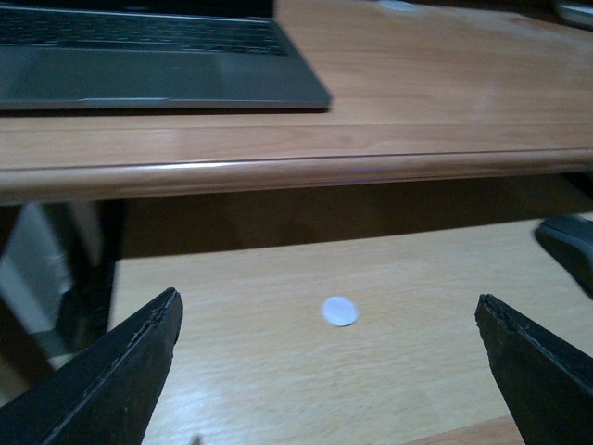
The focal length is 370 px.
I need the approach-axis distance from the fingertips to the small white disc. 4.8 inches.
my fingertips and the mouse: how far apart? The fingertips are 12.8 inches from the mouse.
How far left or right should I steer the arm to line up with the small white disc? Best guess: 0.9 inches right.
